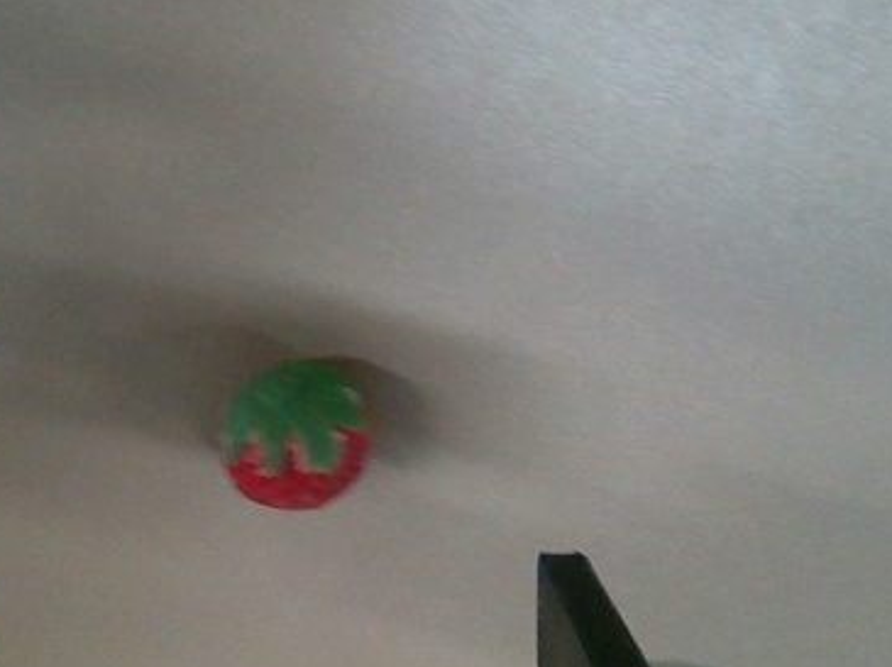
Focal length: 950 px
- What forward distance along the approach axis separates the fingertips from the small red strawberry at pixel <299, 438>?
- 27 mm
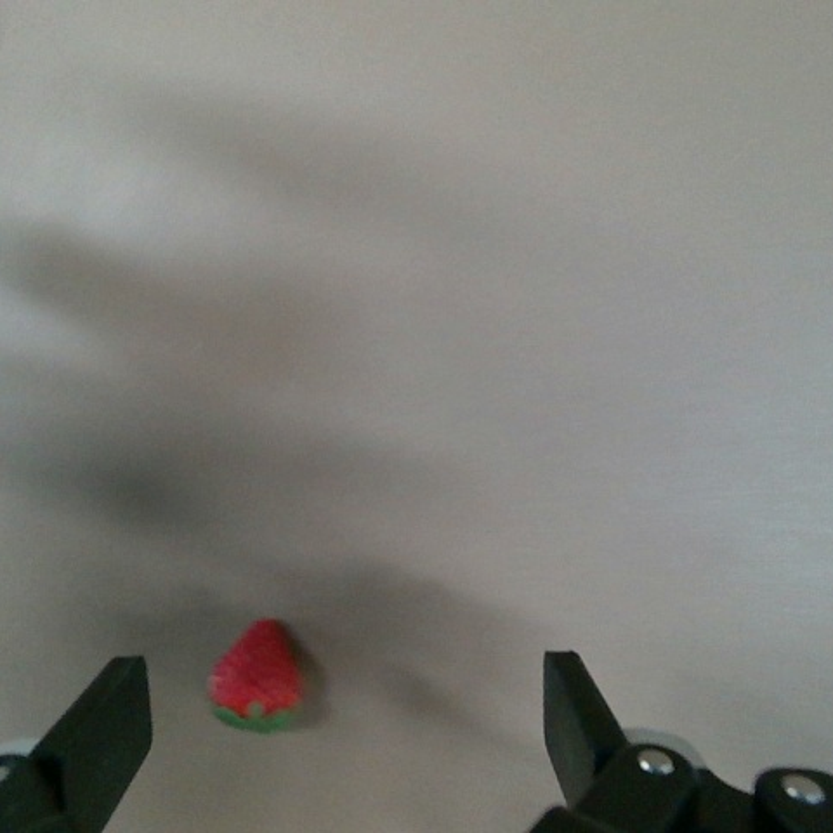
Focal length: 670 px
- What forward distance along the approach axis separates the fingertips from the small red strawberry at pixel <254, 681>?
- 64 mm
